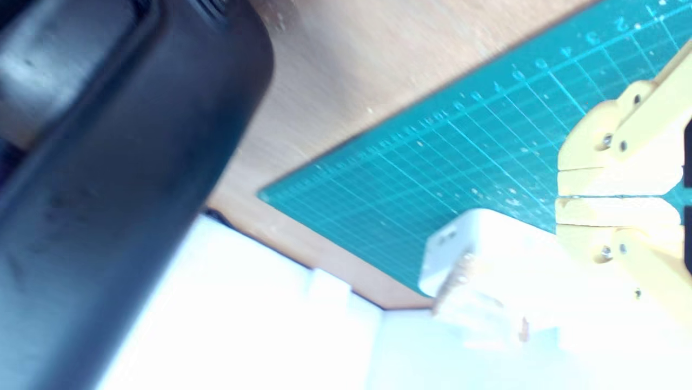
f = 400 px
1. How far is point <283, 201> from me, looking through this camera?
46.5 cm.
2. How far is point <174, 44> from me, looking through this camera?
18.5 cm.
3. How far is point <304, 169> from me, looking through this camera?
39.7 cm.
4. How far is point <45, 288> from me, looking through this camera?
14.3 cm.
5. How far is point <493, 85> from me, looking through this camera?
25.4 cm.
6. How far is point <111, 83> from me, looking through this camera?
16.1 cm.
